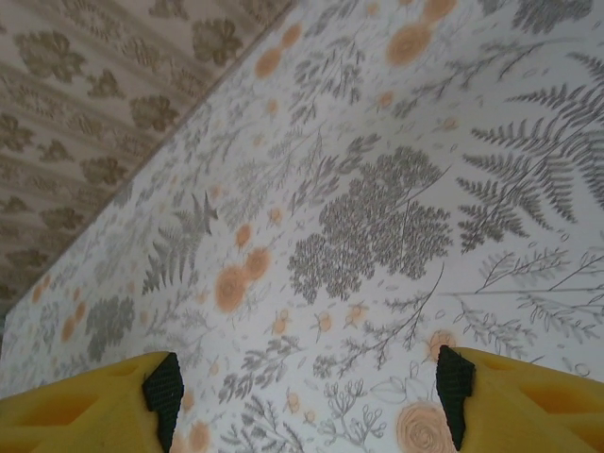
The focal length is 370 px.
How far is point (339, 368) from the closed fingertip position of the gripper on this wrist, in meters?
0.201

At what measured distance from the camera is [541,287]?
215 mm

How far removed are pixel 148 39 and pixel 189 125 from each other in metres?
0.114

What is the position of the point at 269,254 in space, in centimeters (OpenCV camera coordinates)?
(-3.4, 2.7, 35.4)

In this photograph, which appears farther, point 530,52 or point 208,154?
point 208,154

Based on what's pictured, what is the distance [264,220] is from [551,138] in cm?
24.6

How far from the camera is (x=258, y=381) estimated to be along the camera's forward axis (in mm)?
322

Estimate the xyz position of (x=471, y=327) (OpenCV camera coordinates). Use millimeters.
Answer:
(105, 64, 232)

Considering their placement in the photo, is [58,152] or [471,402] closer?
[471,402]

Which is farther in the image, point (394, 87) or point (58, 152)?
point (58, 152)

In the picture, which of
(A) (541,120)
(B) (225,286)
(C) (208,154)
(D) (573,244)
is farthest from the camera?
(C) (208,154)

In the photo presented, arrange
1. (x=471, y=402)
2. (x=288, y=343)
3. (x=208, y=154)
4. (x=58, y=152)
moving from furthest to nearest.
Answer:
(x=58, y=152), (x=208, y=154), (x=288, y=343), (x=471, y=402)

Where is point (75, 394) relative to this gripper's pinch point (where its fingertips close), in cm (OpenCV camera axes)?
(-4.5, -0.3, -2.3)

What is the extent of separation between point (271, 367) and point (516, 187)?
236mm

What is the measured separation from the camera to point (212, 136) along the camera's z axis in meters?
0.466

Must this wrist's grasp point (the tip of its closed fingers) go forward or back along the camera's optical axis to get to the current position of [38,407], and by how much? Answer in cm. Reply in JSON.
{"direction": "back", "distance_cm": 2.7}

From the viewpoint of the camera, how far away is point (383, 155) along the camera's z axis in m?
0.306

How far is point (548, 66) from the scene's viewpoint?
0.245 metres

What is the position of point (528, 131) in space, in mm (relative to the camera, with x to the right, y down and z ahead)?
(148, -63, 242)

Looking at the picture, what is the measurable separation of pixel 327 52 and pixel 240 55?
0.178 metres

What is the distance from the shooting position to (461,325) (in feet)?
0.774

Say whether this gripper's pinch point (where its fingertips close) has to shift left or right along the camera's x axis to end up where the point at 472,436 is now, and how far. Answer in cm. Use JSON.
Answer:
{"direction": "right", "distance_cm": 3.4}

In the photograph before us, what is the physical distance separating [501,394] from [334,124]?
12.14 inches

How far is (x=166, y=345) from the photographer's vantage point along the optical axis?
41.2 cm

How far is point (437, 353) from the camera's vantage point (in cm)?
24.0

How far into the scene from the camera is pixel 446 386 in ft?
0.292

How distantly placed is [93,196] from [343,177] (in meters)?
0.502
